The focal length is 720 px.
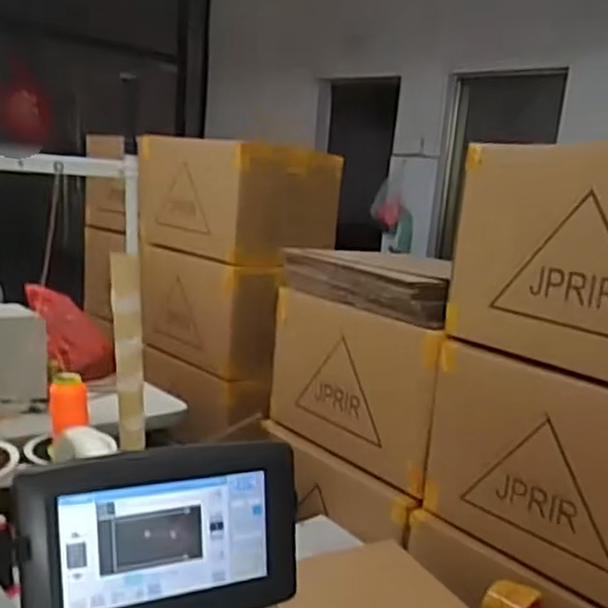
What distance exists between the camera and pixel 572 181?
1172 mm

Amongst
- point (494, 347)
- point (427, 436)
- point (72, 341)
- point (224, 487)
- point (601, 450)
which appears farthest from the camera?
point (72, 341)

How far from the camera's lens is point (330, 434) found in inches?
67.25

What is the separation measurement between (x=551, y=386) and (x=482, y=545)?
322 mm

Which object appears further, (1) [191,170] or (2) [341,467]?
(1) [191,170]

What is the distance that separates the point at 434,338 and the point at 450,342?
0.039m

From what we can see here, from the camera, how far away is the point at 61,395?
1.028 meters

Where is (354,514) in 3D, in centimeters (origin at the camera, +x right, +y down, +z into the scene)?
(11.7, 48.7, 160.6)

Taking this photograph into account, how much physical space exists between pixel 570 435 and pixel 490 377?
20.1 cm

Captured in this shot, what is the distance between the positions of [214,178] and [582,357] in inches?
55.15

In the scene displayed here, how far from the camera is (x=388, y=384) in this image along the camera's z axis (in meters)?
1.538

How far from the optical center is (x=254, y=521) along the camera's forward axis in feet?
1.846

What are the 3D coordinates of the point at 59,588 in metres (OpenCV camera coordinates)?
(-0.170, 0.198, 0.493)

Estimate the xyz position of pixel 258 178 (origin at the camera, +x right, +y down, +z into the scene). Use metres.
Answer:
(-0.134, -0.378, 2.336)

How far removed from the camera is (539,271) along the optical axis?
1220mm

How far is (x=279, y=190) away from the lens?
7.711ft

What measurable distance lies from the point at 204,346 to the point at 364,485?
93.6 cm

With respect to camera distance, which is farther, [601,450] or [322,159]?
[322,159]

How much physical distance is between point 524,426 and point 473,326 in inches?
8.53

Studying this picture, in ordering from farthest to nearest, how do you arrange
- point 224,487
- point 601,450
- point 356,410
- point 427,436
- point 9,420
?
point 9,420
point 356,410
point 427,436
point 601,450
point 224,487

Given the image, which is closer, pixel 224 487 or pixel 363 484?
pixel 224 487

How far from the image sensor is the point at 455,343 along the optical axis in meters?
1.393

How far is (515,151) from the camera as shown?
125.5 cm
